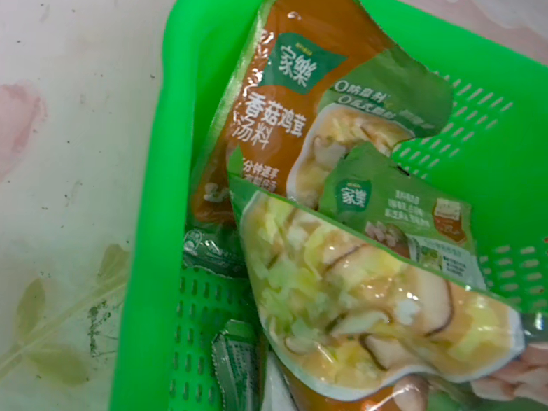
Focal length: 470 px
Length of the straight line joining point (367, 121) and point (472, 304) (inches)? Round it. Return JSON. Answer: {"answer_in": 5}
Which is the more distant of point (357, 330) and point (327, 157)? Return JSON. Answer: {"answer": "point (327, 157)"}
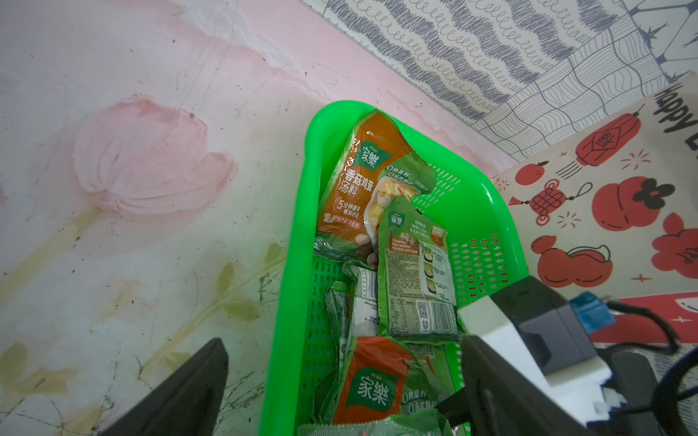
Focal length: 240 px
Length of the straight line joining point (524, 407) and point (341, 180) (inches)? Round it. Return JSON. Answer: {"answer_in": 8}
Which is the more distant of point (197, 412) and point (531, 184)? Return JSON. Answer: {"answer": "point (531, 184)"}
